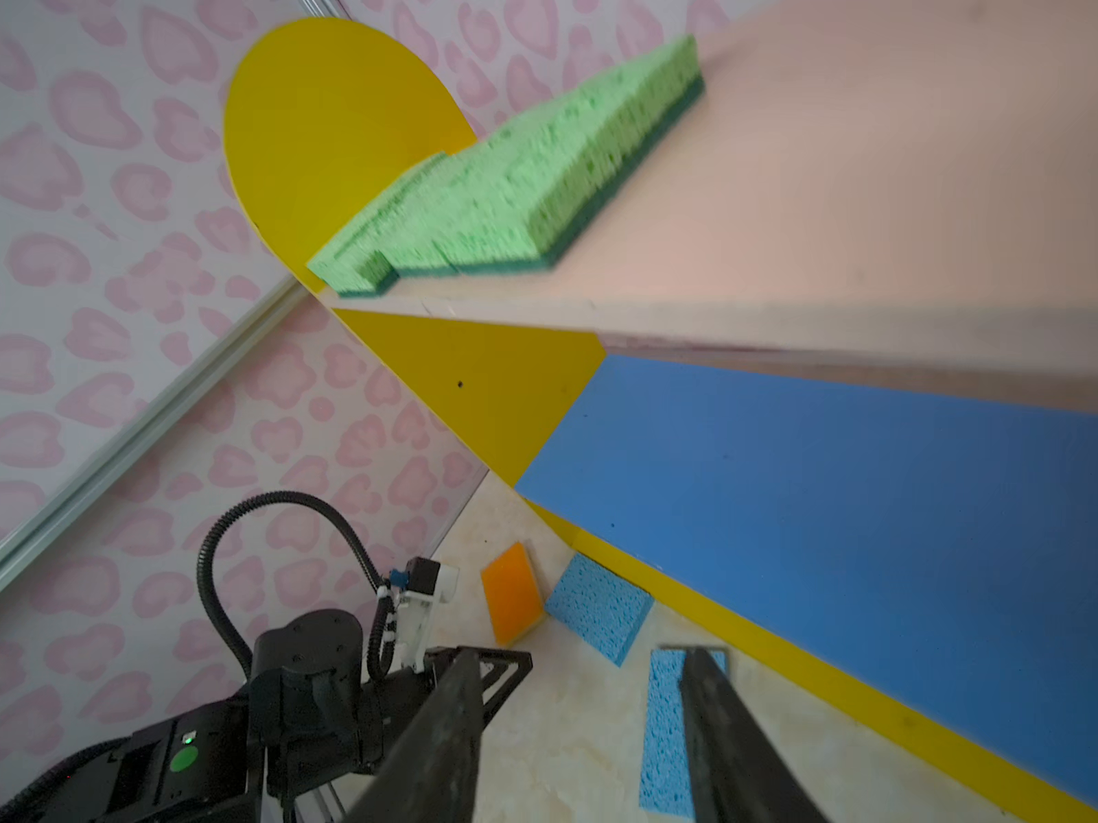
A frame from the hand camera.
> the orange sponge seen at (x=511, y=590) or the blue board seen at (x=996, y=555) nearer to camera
The blue board.
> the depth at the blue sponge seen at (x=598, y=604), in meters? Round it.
0.53 meters.
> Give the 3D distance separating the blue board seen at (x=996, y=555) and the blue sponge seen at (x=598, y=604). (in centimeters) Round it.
36 centimeters.
